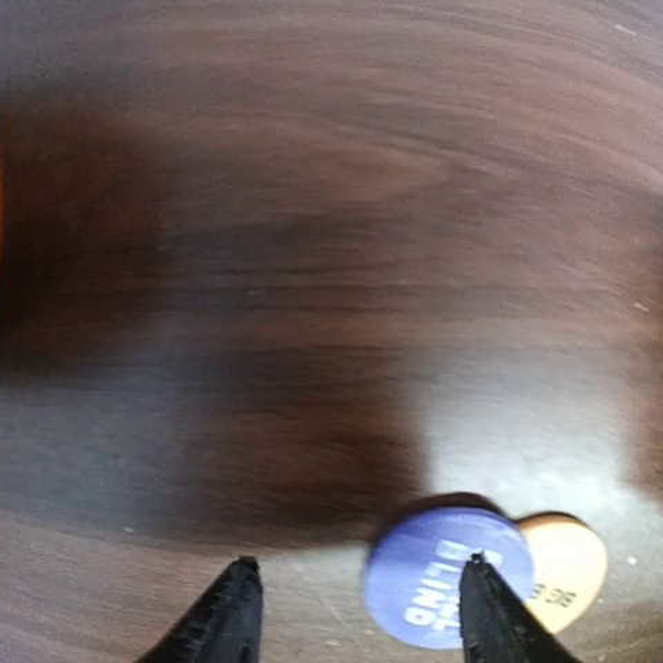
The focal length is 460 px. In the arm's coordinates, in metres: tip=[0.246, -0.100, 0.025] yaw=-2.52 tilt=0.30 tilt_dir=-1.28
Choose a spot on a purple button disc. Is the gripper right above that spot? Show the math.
Purple button disc: pixel (417, 562)
Where the gripper would land: (353, 537)
Error right in the picture: about 0.015 m
Error up in the picture: about -0.006 m
Picture right, in the arm's axes = (cos(yaw), sin(yaw)) = (cos(-2.52), sin(-2.52)) = (-0.813, -0.582)
Picture up, in the arm's axes = (-sin(yaw), cos(yaw)) = (0.582, -0.813)
Move = error right * picture right + error up * picture up = 0.015 * (-0.813, -0.582) + (-0.006) * (0.582, -0.813) = (-0.016, -0.004) m
Target = tip + move = (0.246, -0.100) + (-0.016, -0.004) = (0.230, -0.104) m
Distance to move = sqrt((-0.016)^2 + (-0.004)^2) = 0.016 m
Lined up (within 0.02 m)? 0.016 < 0.02, so yes
